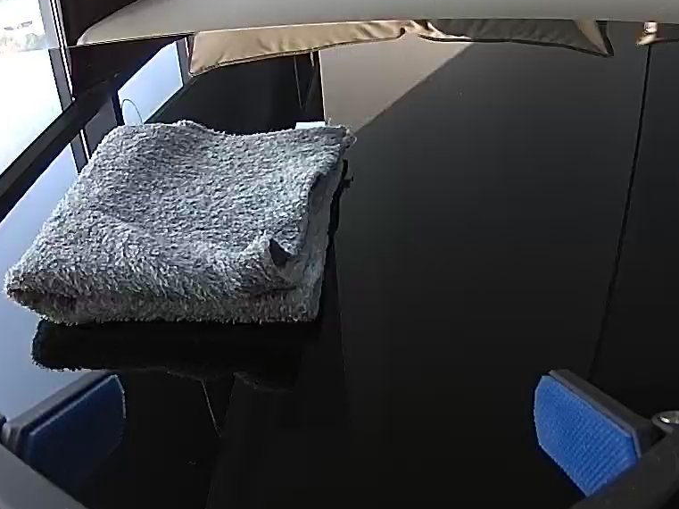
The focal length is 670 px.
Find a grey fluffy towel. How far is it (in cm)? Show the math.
Location: (184, 220)
Edges: (45, 223), (328, 220)
Size in pixels = √((328 − 45)² + (223 − 220)²) = 283 px
Physical size ≈ 12.9 cm
Distance from the camera = focal length × physical size ÷ size in pixels = 670 × 12.9 ÷ 283 = 30.5 cm
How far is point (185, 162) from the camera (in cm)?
33.9
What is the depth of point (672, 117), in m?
0.391
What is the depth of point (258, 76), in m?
0.497
